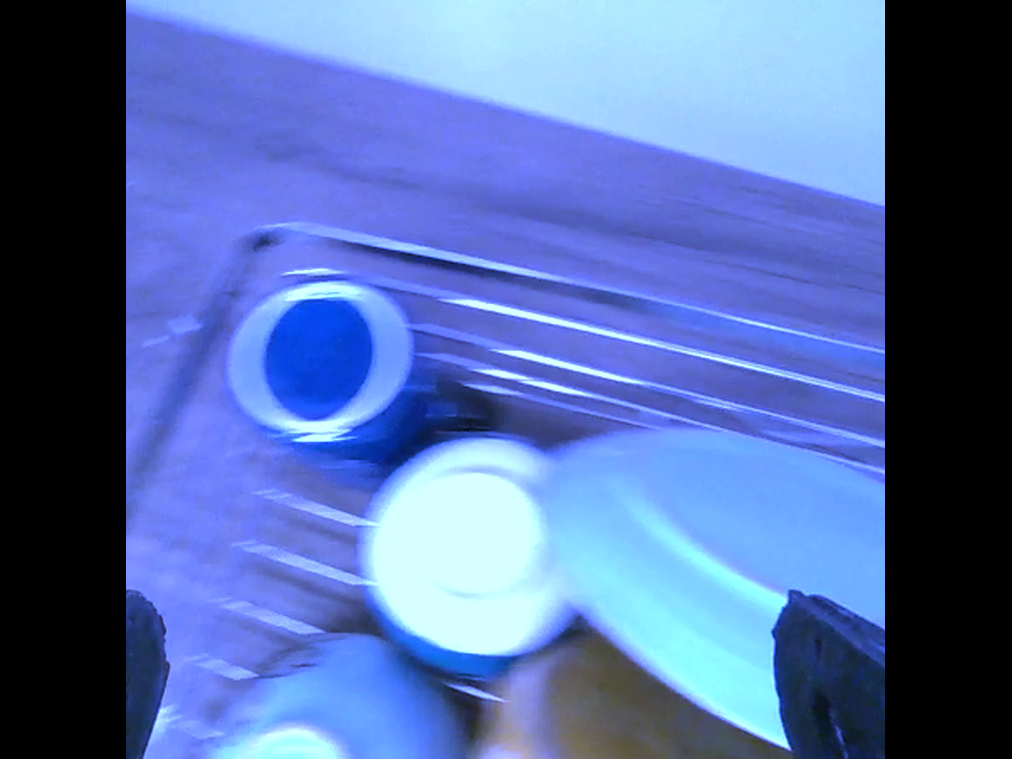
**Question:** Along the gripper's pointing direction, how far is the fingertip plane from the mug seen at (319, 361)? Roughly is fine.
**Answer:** About 191 mm

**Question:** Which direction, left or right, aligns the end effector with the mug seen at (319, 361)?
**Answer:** Left

